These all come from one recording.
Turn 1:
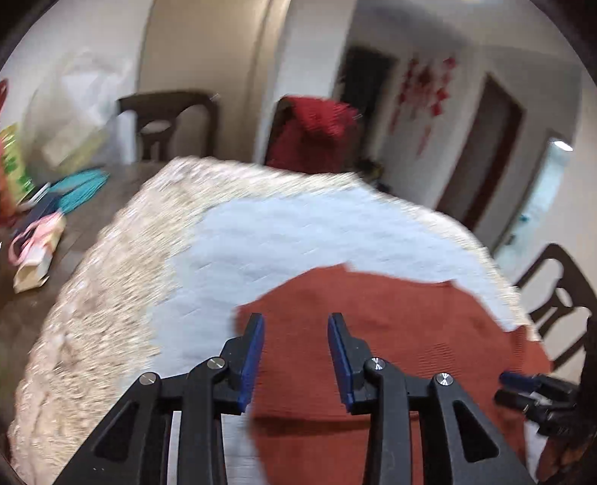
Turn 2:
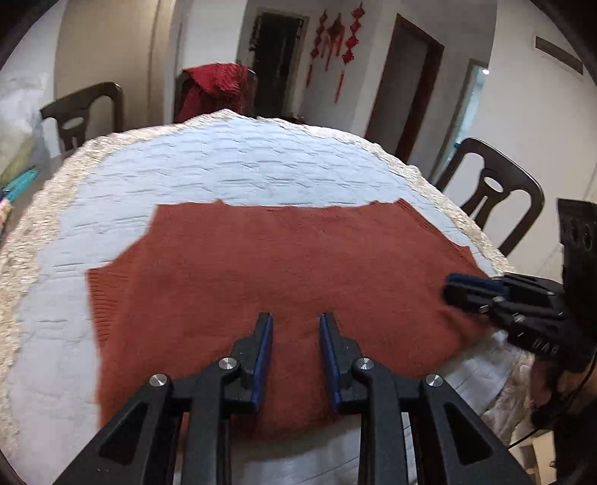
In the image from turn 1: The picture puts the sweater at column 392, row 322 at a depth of 219 mm.
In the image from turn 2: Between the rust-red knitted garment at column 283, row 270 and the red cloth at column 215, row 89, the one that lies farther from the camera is the red cloth.
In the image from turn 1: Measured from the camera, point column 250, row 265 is 253 mm away.
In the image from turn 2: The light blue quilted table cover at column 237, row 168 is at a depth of 313 mm.
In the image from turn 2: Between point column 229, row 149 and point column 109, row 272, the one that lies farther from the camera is point column 229, row 149.
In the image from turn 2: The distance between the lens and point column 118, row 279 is 128 mm.
